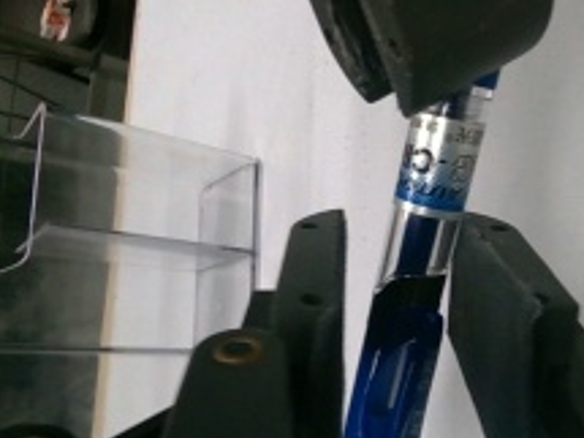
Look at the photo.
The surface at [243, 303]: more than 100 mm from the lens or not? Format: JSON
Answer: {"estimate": true}
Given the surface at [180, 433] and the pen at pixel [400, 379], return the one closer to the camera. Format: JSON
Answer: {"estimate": "surface at [180, 433]"}
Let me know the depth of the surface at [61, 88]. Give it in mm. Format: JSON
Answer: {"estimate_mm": 1999}
